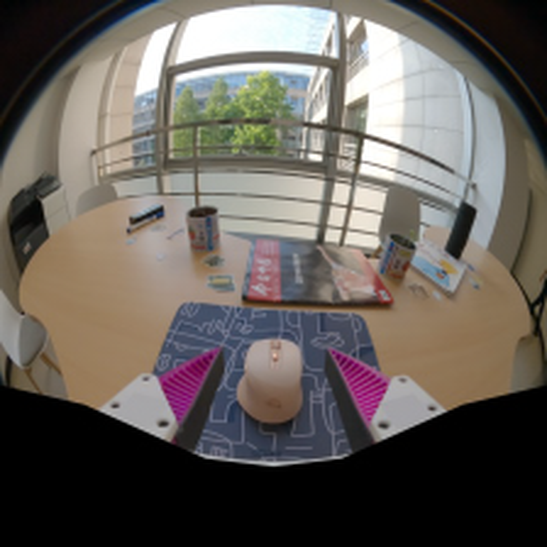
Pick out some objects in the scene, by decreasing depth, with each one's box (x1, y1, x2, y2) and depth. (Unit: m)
white chair: [379, 186, 420, 244], 1.228 m
white booklet: [410, 239, 466, 295], 0.497 m
printed tin can: [186, 205, 220, 252], 0.436 m
red and black magazine: [242, 239, 393, 305], 0.409 m
printed tin can: [379, 234, 415, 278], 0.392 m
dark blue mouse pad: [154, 303, 379, 462], 0.291 m
beige computer mouse: [237, 339, 303, 422], 0.190 m

